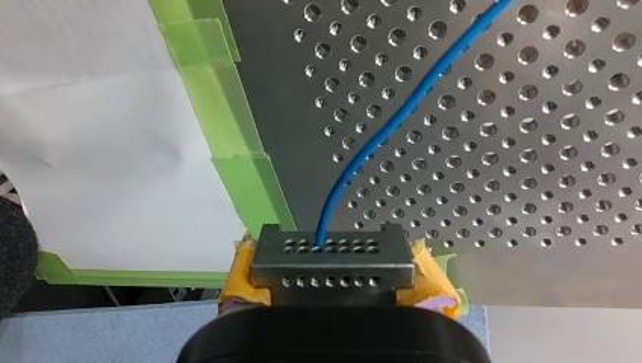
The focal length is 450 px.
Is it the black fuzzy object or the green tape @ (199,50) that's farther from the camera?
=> the black fuzzy object
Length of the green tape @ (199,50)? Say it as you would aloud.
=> nine centimetres
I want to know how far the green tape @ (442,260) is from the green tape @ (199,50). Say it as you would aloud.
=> twenty-two centimetres
